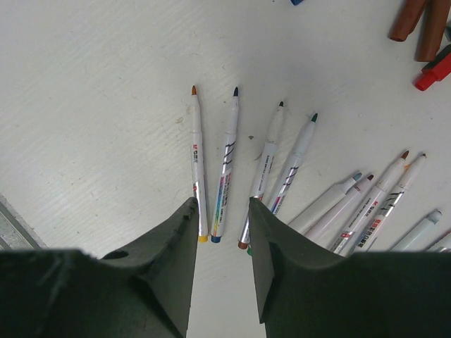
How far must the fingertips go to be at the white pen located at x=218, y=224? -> 0.101 m
